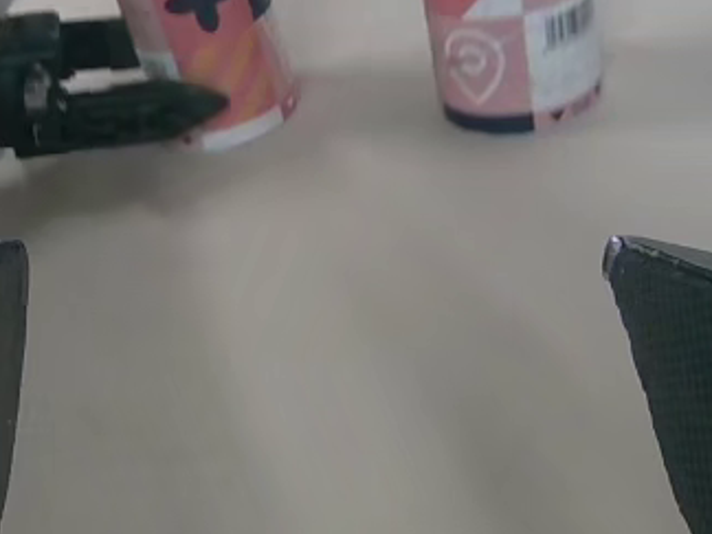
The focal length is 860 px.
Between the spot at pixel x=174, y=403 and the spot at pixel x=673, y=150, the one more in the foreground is the spot at pixel x=174, y=403.
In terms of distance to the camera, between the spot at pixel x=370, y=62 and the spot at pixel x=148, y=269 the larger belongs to the spot at pixel x=370, y=62.
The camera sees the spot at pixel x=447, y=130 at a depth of 35 cm.
